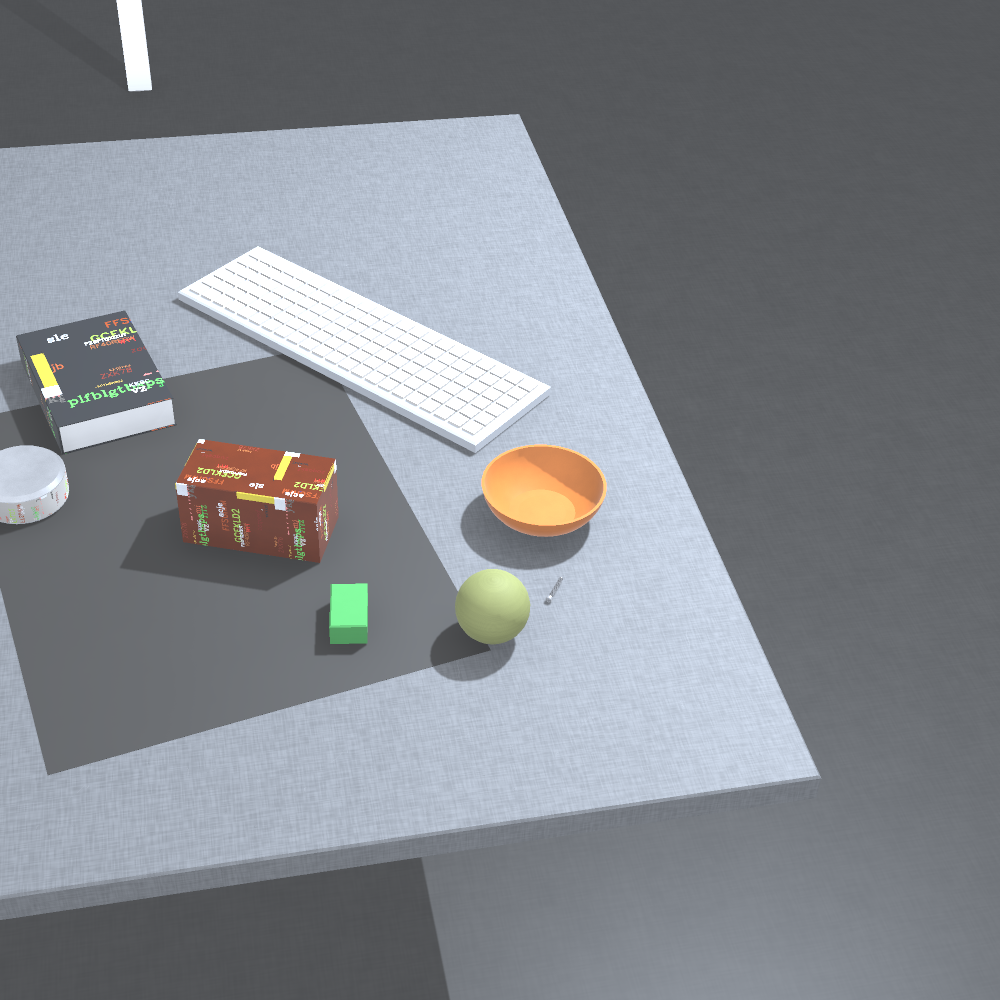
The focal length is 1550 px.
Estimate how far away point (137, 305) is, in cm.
177.1
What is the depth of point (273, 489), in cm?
142.2
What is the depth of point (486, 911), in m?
1.988
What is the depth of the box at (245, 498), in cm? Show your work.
Actual span ≈ 15.2 cm
Edges: (176, 488), (338, 512)
Apparent span = sqrt((338 - 176)^2 + (512 - 488)^2) = 164 px
Distance = focal length * actual span / apparent span = 1550 * 15.2 / 164 = 143.7 cm
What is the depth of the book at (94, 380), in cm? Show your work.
Actual span ≈ 12.4 cm
Edges: (36, 396), (154, 365)
Apparent span = sqrt((154 - 36)^2 + (396 - 365)^2) = 122 px
Distance = focal length * actual span / apparent span = 1550 * 12.4 / 122 = 157.5 cm
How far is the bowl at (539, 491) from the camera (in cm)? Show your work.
Actual span ≈ 11.9 cm
Edges: (483, 491), (605, 491)
Apparent span = 605 - 483 = 122 px
Distance = focal length * actual span / apparent span = 1550 * 11.9 / 122 = 151.2 cm
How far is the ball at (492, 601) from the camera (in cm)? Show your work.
Actual span ≈ 6.5 cm
Edges: (492, 569), (492, 643)
Apparent span = 643 - 569 = 74 px
Distance = focal length * actual span / apparent span = 1550 * 6.5 / 74 = 136.1 cm
